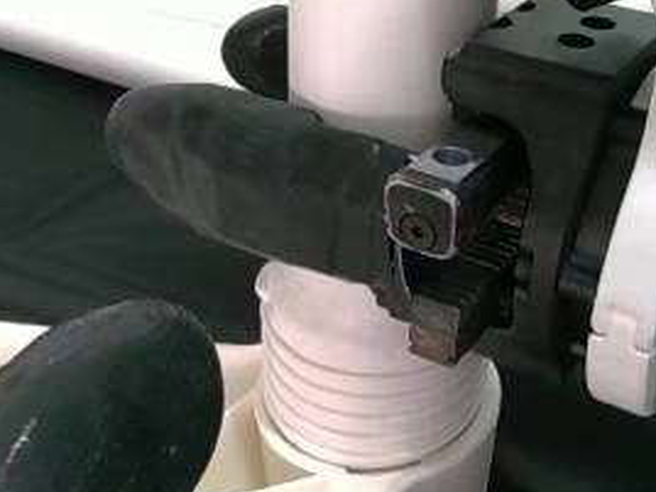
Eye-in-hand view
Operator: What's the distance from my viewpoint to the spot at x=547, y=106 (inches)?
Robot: About 5.9 in.
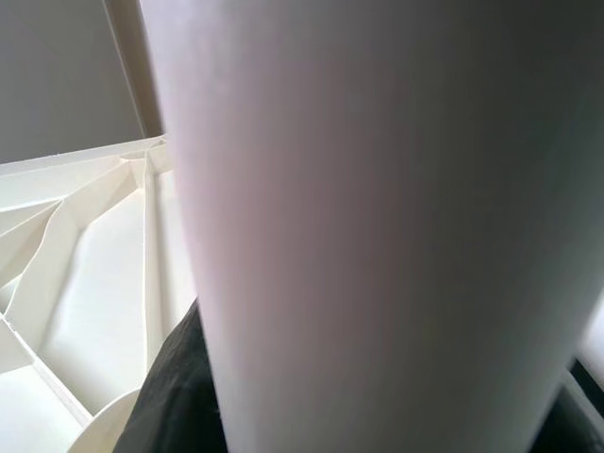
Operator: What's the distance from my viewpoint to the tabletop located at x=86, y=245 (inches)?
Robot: About 13.3 in.
